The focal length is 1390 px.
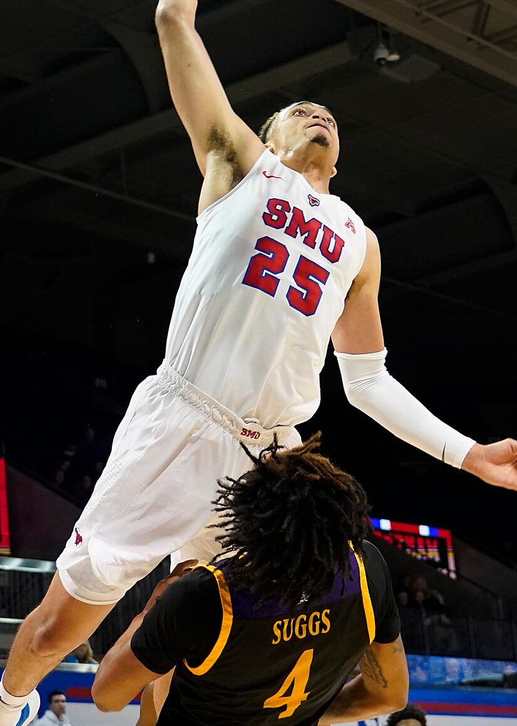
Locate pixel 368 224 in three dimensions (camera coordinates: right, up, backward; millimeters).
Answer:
(1625, 2033, -20396)

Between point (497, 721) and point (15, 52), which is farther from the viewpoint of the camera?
point (497, 721)

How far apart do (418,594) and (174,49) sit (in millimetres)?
18116

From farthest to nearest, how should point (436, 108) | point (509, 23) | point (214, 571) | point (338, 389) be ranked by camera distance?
point (338, 389)
point (436, 108)
point (509, 23)
point (214, 571)

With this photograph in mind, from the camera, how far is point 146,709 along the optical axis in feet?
14.1

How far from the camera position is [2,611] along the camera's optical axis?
1578cm

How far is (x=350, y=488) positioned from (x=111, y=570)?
76cm

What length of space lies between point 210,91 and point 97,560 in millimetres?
1384

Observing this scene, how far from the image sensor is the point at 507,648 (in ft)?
69.2

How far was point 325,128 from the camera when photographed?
434 centimetres

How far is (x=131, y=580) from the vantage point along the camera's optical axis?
150 inches

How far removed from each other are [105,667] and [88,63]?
13.3 meters

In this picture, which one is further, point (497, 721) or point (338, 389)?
point (338, 389)

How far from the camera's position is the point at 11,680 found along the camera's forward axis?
395 cm

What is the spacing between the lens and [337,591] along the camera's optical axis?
3.40m

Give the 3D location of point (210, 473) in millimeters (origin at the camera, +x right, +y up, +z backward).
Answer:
(-133, -305, -3856)

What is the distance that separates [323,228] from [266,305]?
1.16 feet

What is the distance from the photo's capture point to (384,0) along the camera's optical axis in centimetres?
1279

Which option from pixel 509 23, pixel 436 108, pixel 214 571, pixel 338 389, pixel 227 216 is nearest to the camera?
pixel 214 571

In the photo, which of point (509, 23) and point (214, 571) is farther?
point (509, 23)

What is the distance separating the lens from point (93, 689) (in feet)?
11.5

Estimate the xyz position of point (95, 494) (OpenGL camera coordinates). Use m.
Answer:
(-0.46, -0.37, -3.94)

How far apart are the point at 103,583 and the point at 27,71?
13096 mm
